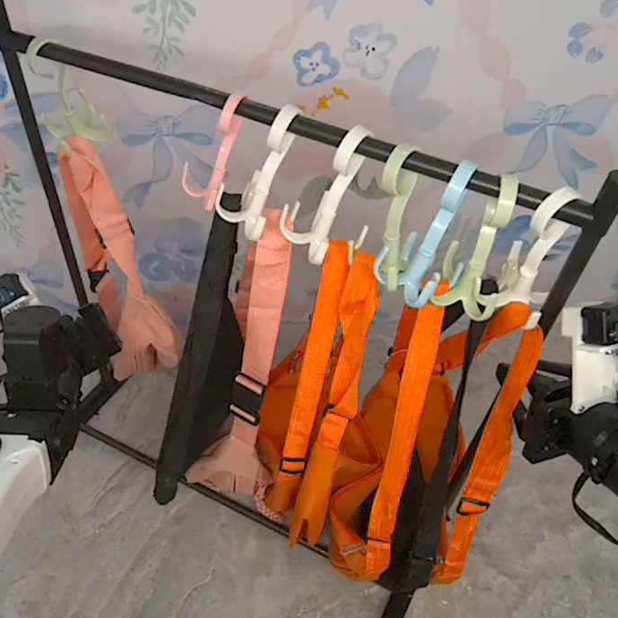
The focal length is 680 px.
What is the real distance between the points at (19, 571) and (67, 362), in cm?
38.3
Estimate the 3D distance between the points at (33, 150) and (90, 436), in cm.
44.3
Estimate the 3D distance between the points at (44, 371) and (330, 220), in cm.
31.4
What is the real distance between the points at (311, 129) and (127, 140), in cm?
49.3
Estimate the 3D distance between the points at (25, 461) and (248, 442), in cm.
34.0
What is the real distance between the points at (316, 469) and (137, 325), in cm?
32.6
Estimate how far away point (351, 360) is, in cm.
68.6
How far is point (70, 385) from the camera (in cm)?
73.2
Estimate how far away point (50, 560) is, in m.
0.955
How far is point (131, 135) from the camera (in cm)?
99.6
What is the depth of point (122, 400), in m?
1.136
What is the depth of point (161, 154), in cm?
102.2
